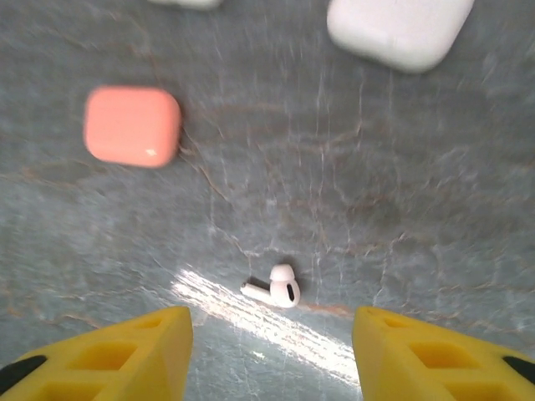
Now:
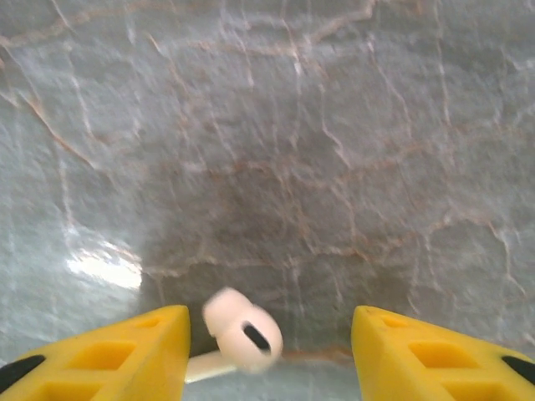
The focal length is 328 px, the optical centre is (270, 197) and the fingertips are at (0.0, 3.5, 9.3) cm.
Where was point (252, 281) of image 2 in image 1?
[295, 262]
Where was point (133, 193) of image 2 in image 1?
[242, 212]
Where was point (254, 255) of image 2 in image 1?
[297, 248]
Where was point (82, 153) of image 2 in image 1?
[221, 193]
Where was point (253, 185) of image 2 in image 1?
[298, 212]
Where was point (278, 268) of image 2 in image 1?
[309, 256]
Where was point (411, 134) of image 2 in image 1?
[380, 191]
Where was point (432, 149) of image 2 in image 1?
[391, 199]
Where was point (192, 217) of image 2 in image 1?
[268, 226]
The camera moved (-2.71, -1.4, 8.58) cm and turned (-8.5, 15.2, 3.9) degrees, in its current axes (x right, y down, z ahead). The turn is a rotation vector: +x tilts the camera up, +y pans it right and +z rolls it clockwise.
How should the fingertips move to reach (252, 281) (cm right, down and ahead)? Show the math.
In image 1: (295, 262)
Lens distortion: small
With the camera's turn undone = (295, 262) rotated by (8.5, -15.2, -3.9) degrees = (210, 214)
Disparity in y = 214 - 281 = -67 px
Pixels from centre = 214 - 197 = 17 px
Depth = (focal length * move down - pixels from centre * move ahead) / disparity = (328 * (-1.4) - 17 * 8.58) / (-67) = (-459.2 - 145.86) / (-67) = -605.06 / (-67) = 9.0 cm
Right of the camera = (x - centre x) * depth / focal length = (252 - 270) * 9.0 / 328 = -0.5 cm
Down from the camera = (y - centre y) * depth / focal length = (281 - 197) * 9.0 / 328 = 2.3 cm
Offset = (right, down, depth) - fingertips = (-0.5, 2.3, 9.0) - (0.0, 3.5, 9.3) = (-0.5, -1.2, -0.3) cm
Between the fingers? maybe
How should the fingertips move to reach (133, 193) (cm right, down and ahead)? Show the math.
In image 1: (242, 212)
Lens distortion: small
With the camera's turn undone = (242, 212) rotated by (8.5, -15.2, -3.9) degrees = (149, 167)
Disparity in y = 167 - 193 = -26 px
Pixels from centre = 167 - 197 = -30 px
Depth = (focal length * move down - pixels from centre * move ahead) / disparity = (328 * (-1.4) - (-30) * 8.58) / (-26) = (-459.2 - (-257.4)) / (-26) = -201.8 / (-26) = 7.8 cm
Right of the camera = (x - centre x) * depth / focal length = (133 - 270) * 7.8 / 328 = -3.3 cm
Down from the camera = (y - centre y) * depth / focal length = (193 - 197) * 7.8 / 328 = -0.1 cm
Offset = (right, down, depth) - fingertips = (-3.3, -0.1, 7.8) - (0.0, 3.5, 9.3) = (-3.3, -3.6, -1.5) cm
Between the fingers? no
